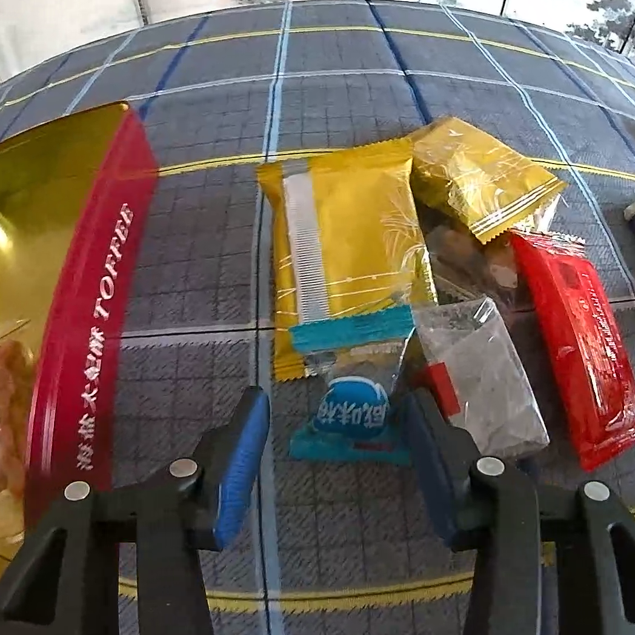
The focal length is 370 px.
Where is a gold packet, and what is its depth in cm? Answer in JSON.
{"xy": [348, 246], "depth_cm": 15.0}
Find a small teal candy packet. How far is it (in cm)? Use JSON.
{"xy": [351, 422], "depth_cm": 11.6}
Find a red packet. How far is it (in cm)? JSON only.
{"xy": [578, 337], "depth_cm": 12.5}
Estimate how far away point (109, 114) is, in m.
0.162
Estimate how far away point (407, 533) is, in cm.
11.5
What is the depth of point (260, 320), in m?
0.155
